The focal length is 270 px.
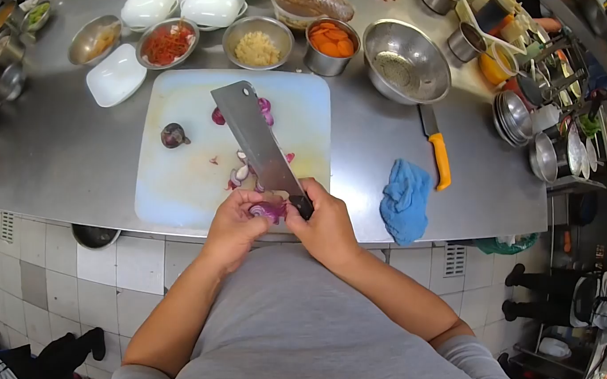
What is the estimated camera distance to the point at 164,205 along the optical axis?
19.06 inches

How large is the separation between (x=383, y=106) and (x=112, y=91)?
25.66 inches

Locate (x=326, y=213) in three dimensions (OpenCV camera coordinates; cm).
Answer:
(3.0, 3.2, 35.7)

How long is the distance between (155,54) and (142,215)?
0.384 m

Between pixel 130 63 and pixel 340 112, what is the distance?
1.699 feet

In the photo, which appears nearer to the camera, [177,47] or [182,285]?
[182,285]

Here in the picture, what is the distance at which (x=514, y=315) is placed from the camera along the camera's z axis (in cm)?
164.8

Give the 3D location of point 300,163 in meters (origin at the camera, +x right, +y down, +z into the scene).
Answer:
(-0.006, -0.051, 0.535)

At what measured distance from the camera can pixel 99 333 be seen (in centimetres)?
114.1

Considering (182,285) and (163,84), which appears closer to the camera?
(182,285)

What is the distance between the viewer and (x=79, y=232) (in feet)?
3.938

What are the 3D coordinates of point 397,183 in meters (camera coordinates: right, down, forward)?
(0.210, -0.013, 0.582)

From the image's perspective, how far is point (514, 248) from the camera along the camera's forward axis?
1.102m

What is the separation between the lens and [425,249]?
157.0 cm

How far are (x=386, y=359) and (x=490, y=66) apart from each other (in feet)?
3.057

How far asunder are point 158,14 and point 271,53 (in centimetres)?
32.6

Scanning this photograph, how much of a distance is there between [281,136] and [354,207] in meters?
0.214

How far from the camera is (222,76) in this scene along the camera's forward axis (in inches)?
21.54

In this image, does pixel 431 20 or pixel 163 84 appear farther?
pixel 431 20

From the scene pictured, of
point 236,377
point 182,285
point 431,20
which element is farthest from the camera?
point 431,20

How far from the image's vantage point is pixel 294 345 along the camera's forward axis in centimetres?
25.4

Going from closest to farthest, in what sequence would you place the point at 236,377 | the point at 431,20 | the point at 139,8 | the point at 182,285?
1. the point at 236,377
2. the point at 182,285
3. the point at 139,8
4. the point at 431,20

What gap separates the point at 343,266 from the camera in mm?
356
